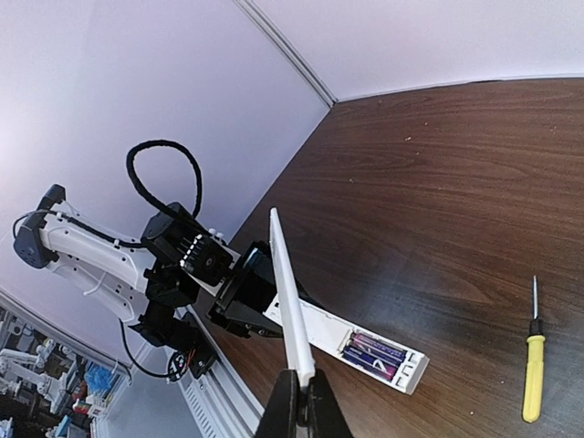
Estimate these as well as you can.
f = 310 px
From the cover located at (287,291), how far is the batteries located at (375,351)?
My estimate is 12.1 cm.

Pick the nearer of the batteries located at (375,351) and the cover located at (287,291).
It's the cover.

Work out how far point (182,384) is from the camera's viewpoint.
It's 53.5 cm away.

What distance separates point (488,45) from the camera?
The depth is 46.0 cm.

